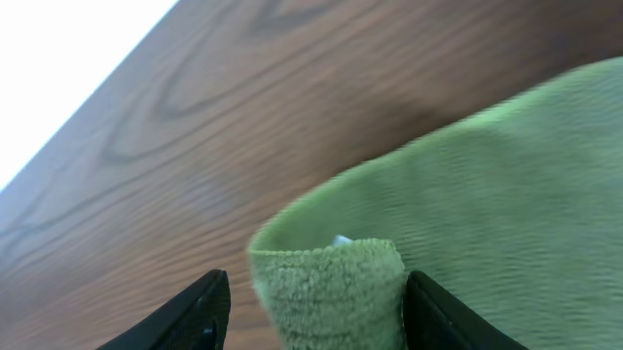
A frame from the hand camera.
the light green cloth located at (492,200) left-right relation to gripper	Right
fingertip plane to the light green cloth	0.021 m
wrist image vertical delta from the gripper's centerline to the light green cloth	Up by 0.018 m
